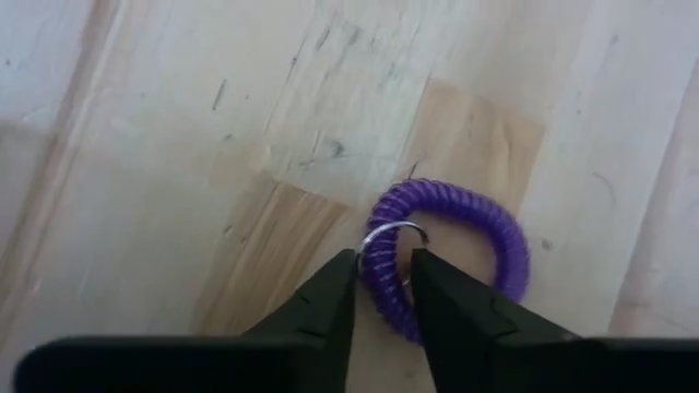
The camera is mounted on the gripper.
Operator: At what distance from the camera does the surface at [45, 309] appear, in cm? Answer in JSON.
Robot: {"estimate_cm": 10.2}
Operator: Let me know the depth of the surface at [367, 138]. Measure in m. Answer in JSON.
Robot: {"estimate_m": 0.111}
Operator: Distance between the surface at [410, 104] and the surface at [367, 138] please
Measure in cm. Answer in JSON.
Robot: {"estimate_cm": 1.8}
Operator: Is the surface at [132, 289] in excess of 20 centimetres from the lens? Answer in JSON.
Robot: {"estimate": false}
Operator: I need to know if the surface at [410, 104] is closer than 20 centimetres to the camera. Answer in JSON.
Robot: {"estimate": true}
